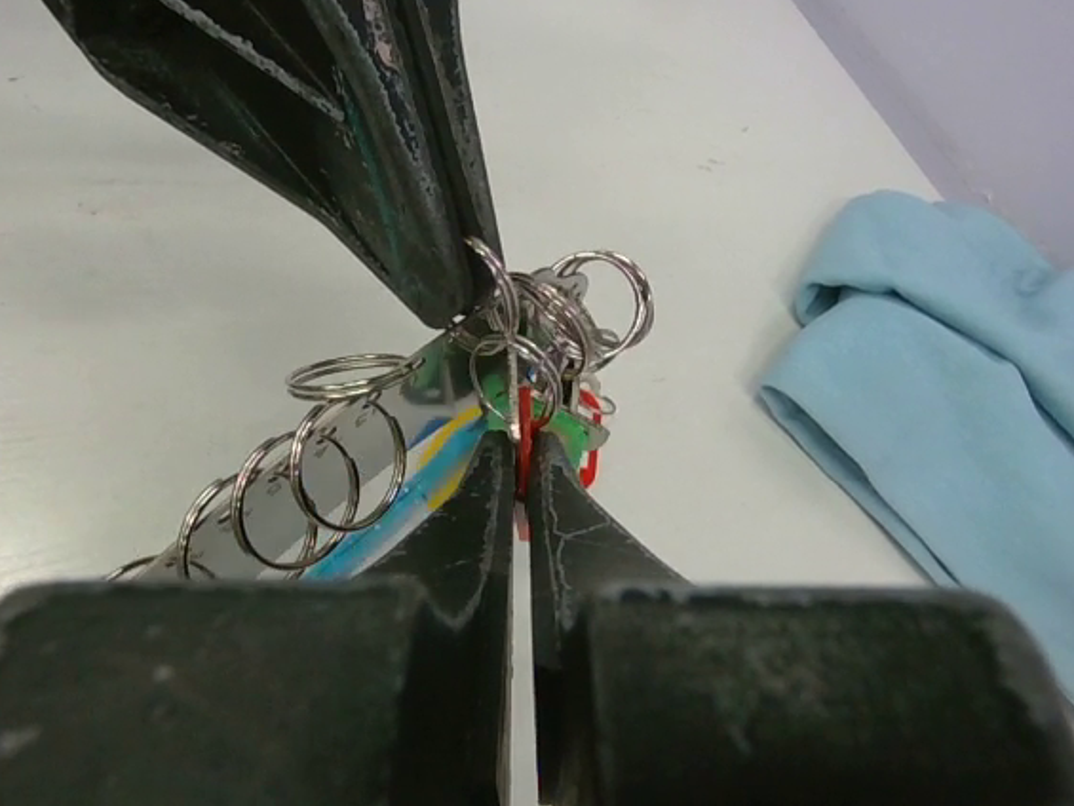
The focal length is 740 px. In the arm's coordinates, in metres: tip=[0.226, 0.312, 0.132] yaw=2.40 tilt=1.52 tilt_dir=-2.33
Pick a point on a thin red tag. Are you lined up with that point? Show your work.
Thin red tag: at (525, 422)
Going straight down, the gripper lands at: (524, 445)
Gap right in the picture ≈ -0.006 m
Gap up in the picture ≈ -0.003 m
Picture right, in the arm's axes = (cos(yaw), sin(yaw)) = (cos(2.40), sin(2.40)) = (-0.737, 0.675)
Picture up, in the arm's axes = (-sin(yaw), cos(yaw)) = (-0.675, -0.737)
Move = gap right · picture right + gap up · picture up = -0.006 · (-0.737, 0.675) + (-0.003) · (-0.675, -0.737) = (0.006, -0.002) m
Goal = tip + move = (0.226, 0.312) + (0.006, -0.002) = (0.232, 0.310) m
Length of the move = √(0.006² + (-0.002)²) = 0.006 m
Lined up (within 0.02 m)? 0.006 < 0.02, so yes
